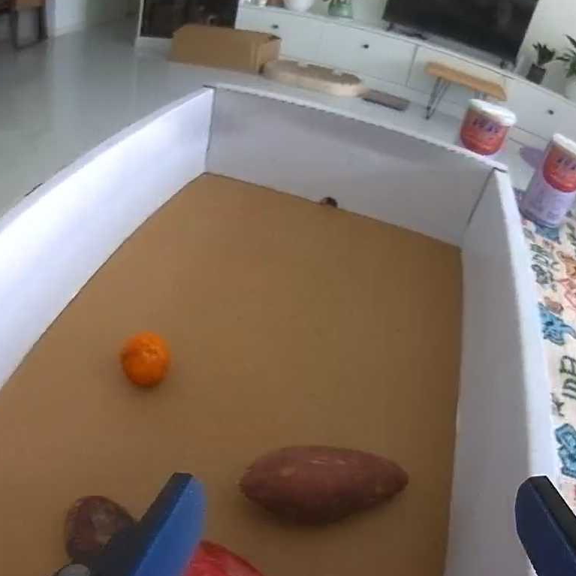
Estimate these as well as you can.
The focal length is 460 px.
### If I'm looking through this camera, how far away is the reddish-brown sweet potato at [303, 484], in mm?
233

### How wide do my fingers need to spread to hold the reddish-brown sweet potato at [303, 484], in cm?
4.1

